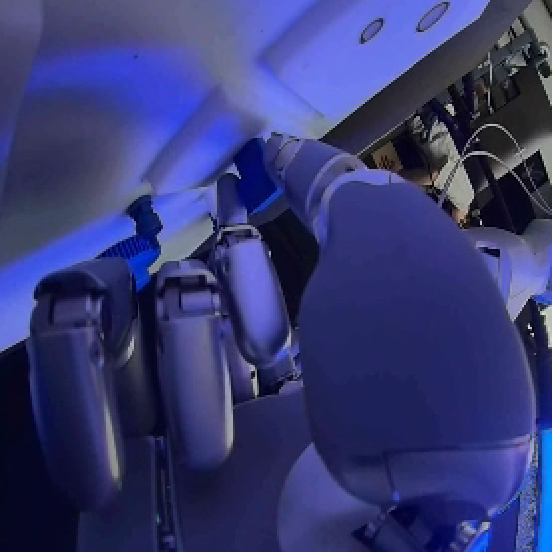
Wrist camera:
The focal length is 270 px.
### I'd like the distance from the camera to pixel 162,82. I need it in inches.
2.7 inches

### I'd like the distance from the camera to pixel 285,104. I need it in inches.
4.8 inches

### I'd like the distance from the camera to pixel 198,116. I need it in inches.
3.6 inches

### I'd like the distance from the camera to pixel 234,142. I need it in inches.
4.7 inches

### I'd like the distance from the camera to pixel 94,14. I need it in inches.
1.5 inches

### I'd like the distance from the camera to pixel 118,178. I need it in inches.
3.8 inches

